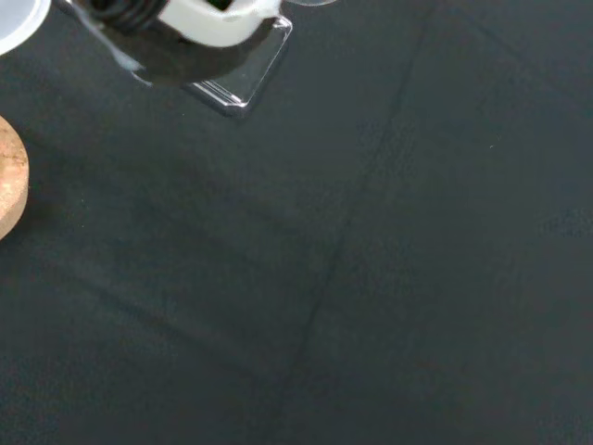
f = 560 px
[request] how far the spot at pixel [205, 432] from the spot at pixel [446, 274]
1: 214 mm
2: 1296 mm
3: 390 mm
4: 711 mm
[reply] 1
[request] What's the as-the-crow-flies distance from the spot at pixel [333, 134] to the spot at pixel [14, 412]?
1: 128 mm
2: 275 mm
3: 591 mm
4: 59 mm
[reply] 2
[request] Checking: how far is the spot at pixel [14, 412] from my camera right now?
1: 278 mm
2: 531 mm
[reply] 1
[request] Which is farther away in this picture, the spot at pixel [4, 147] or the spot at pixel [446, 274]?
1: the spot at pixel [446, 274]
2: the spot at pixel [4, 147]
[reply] 1
